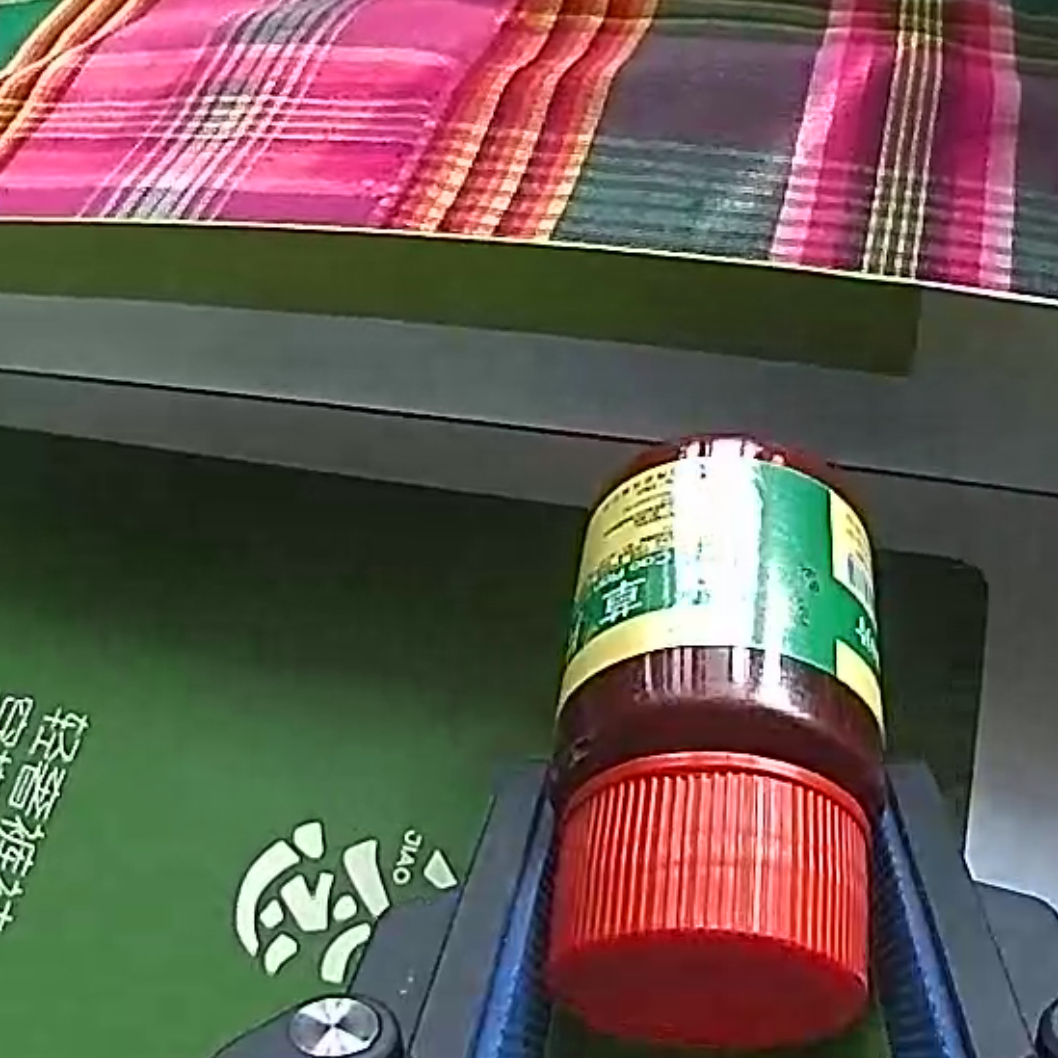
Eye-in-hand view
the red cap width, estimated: 0.027 m
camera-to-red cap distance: 0.092 m
